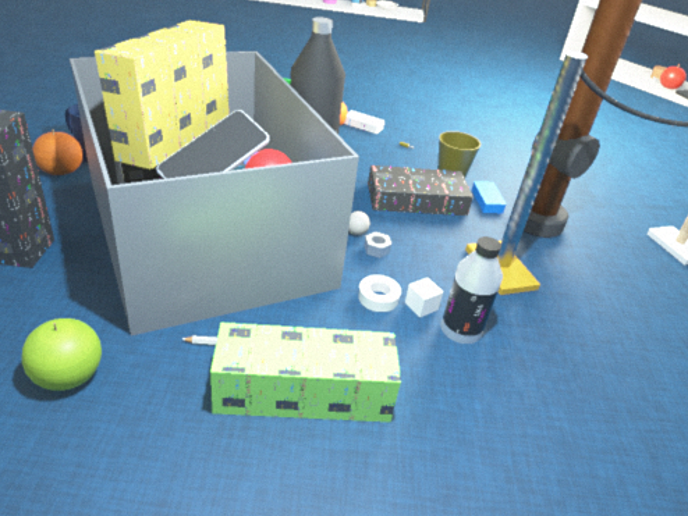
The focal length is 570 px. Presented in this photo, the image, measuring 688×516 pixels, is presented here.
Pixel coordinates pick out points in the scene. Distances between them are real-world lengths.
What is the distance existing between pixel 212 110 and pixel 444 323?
48.6 cm

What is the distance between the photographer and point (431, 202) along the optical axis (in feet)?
3.401

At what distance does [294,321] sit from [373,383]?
0.195 m

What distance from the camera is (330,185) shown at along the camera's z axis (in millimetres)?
731

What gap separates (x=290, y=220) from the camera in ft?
2.414

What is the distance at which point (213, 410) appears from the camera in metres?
0.650

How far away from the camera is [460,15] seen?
2.255m

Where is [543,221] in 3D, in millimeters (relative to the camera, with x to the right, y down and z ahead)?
(353, -64, 1010)

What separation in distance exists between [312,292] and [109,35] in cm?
122.1

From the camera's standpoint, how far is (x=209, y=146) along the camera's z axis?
0.770 m

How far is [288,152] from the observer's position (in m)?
0.933

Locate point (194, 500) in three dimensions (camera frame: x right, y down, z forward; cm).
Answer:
(-15.0, 24.2, 57.0)

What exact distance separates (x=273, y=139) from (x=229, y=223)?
33.5 cm

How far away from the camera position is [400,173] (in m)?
1.076

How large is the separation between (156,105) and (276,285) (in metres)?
0.293

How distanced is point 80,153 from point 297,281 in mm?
496

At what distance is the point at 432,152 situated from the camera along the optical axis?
1258 millimetres

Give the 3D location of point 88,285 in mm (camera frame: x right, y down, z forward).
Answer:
(-358, 39, 799)
